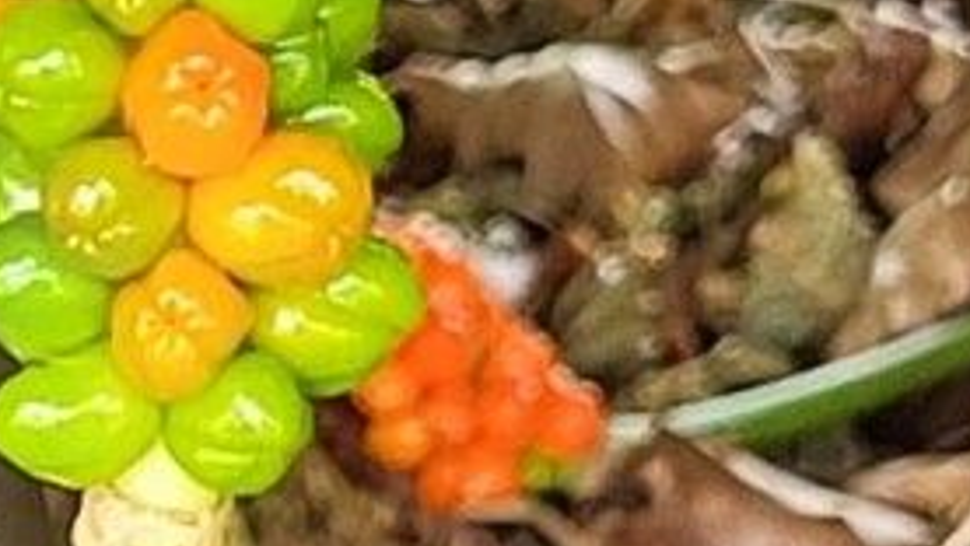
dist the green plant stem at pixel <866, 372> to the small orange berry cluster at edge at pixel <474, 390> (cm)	8.3
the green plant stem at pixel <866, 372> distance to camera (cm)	73.0
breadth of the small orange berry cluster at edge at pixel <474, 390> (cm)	2.5
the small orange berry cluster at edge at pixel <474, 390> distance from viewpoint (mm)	669
